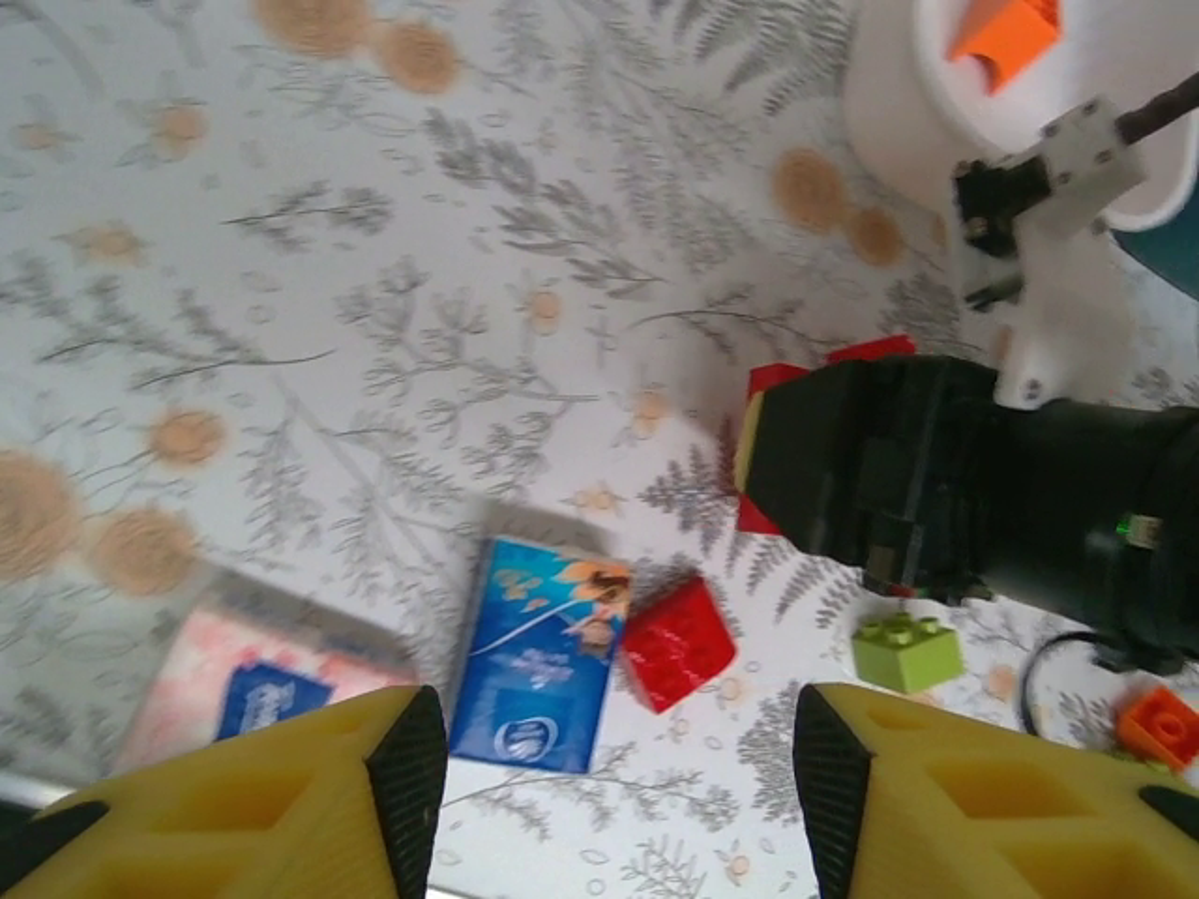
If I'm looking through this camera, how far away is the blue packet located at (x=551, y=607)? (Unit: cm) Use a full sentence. Measured from the camera, the blue packet located at (x=551, y=607) is 25.0 cm away.
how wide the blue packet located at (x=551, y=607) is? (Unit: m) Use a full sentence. The span of the blue packet located at (x=551, y=607) from edge to edge is 0.051 m.
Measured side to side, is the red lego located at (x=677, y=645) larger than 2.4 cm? Yes
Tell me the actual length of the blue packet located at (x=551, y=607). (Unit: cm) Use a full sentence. Along its longest axis, the blue packet located at (x=551, y=607) measures 7.3 cm.
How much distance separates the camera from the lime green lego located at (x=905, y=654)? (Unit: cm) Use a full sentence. From where the picture was taken, the lime green lego located at (x=905, y=654) is about 29.5 cm away.
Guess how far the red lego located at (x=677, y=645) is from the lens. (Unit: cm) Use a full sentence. Relative to the camera, the red lego located at (x=677, y=645) sits at a depth of 27.5 cm.
